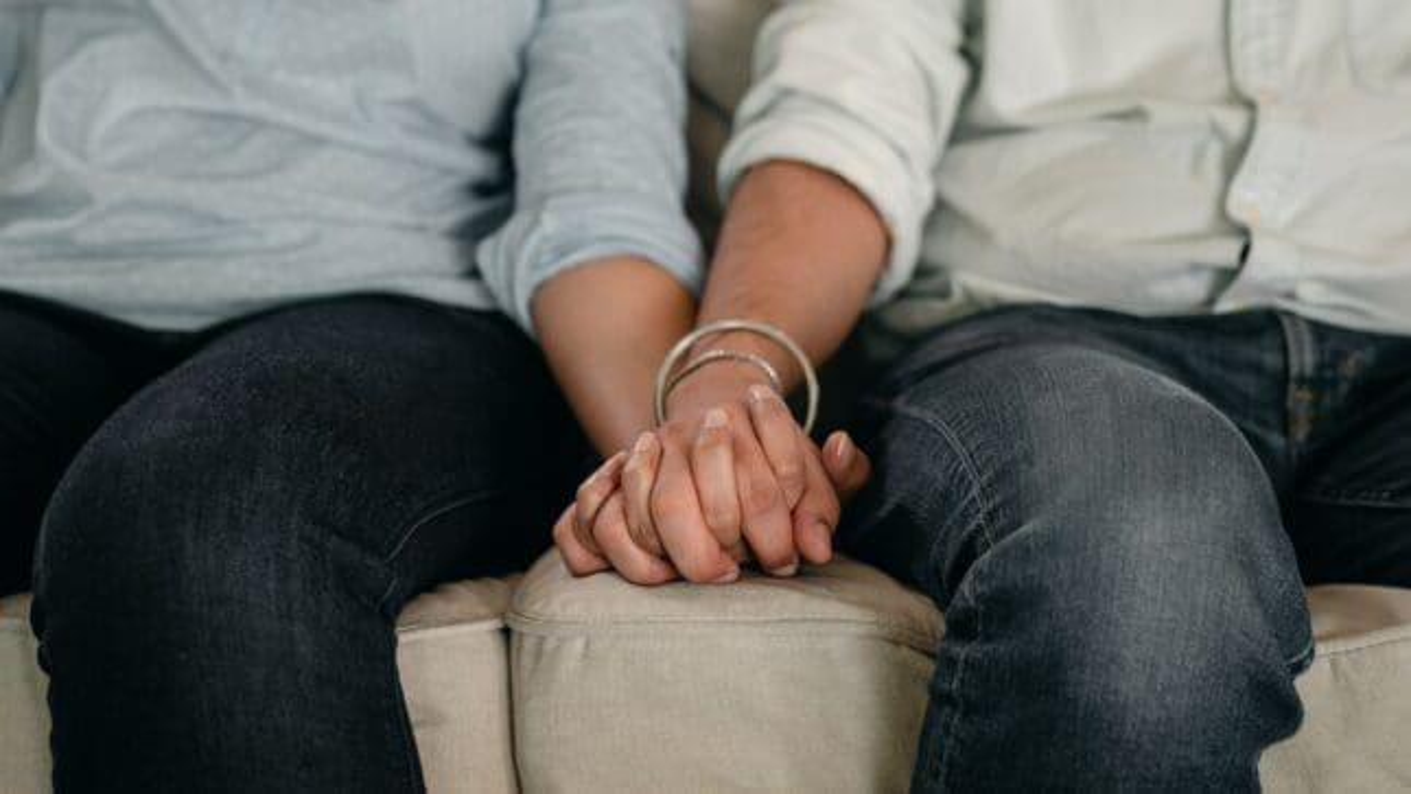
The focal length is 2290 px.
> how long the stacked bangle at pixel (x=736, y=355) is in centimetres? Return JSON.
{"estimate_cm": 6.8}
